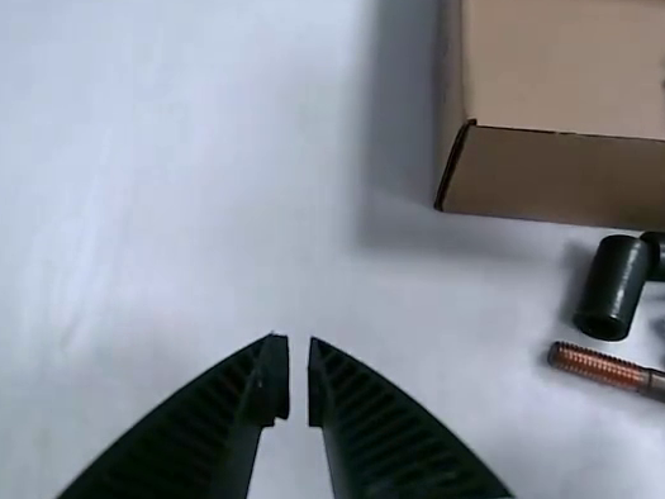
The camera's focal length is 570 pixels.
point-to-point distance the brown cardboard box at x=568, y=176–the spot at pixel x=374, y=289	3 in.
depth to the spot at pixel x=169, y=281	8 in.
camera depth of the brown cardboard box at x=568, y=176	8 in.
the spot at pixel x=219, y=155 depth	9 in.
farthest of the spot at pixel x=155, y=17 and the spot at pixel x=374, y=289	The spot at pixel x=155, y=17.
